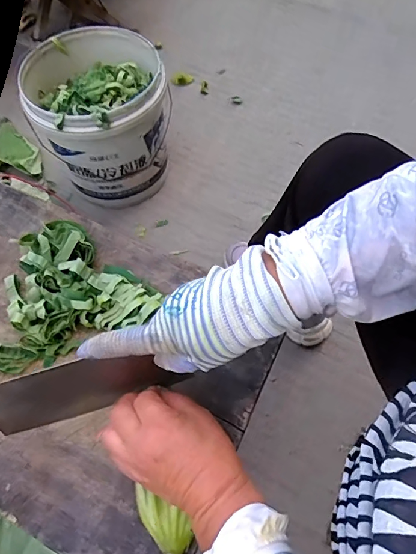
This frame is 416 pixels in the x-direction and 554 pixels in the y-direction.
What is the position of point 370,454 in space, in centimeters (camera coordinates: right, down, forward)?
(11.4, 12.4, 29.4)

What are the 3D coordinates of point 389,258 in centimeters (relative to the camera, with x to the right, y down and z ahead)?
(12.4, -1.3, 28.8)

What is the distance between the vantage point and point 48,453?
38.2 centimetres

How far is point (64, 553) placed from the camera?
34.6cm

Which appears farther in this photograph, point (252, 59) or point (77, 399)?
point (252, 59)

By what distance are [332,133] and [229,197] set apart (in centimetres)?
35.9

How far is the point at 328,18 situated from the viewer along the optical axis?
1300 mm

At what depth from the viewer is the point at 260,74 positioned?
3.773ft

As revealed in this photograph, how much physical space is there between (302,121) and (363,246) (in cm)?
89.1

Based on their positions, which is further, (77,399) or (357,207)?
(77,399)

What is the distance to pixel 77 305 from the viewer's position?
416mm

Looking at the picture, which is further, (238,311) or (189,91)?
(189,91)

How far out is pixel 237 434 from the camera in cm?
38.3

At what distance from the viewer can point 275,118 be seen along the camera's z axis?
107.9cm

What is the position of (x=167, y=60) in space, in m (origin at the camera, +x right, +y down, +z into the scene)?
(-0.113, -0.602, 1.167)

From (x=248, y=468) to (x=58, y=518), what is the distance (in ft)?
1.18

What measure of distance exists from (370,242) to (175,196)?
0.68m

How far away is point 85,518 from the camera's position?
1.179 feet

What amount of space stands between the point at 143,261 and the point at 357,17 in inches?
48.13

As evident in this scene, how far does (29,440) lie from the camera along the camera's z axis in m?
0.39

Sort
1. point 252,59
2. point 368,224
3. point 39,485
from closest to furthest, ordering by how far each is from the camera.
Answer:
point 368,224
point 39,485
point 252,59

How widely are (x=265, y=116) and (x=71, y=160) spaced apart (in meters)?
0.53

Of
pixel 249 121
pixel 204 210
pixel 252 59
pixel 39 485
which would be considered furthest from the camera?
pixel 252 59
